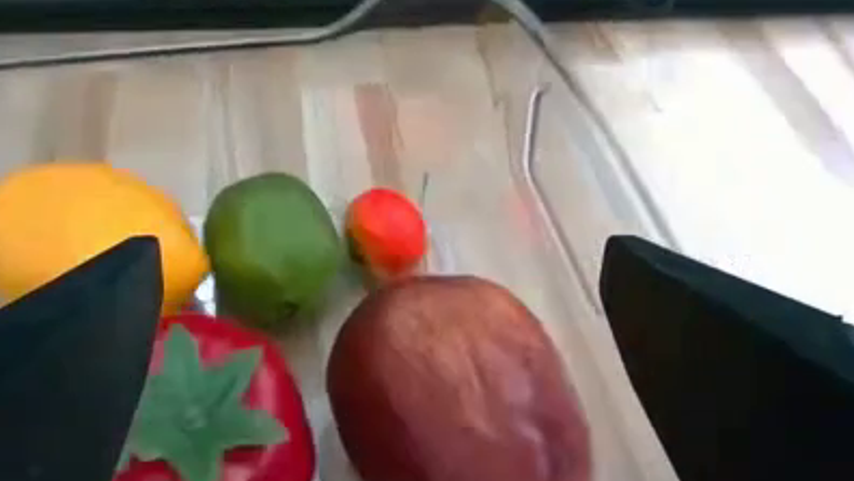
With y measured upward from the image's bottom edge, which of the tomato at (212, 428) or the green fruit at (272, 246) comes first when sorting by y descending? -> The green fruit
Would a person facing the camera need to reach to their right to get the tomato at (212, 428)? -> Yes
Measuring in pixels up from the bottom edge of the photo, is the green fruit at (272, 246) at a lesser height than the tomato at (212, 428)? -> No
